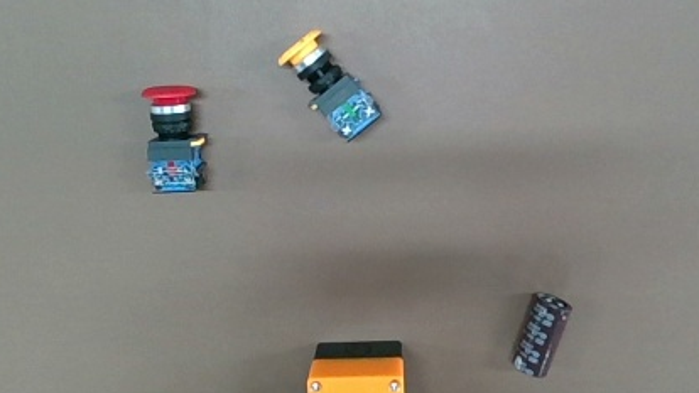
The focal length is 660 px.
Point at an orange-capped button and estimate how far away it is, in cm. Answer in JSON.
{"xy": [326, 85], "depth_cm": 47.7}
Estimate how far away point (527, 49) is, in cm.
49.4
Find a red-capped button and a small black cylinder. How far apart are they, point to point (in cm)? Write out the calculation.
Red-capped button: at (173, 139), depth ≈ 49.1 cm
Small black cylinder: at (541, 334), depth ≈ 51.6 cm
Gap across the image ≈ 32.1 cm
Depth gap = 51.6 − 49.1 = 2.5 cm
Straight-line distance = √(gap across the image² + depth gap²) = √(32.1² + 2.5²) = 32.2 cm
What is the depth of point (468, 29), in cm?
49.0
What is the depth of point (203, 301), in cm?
53.5
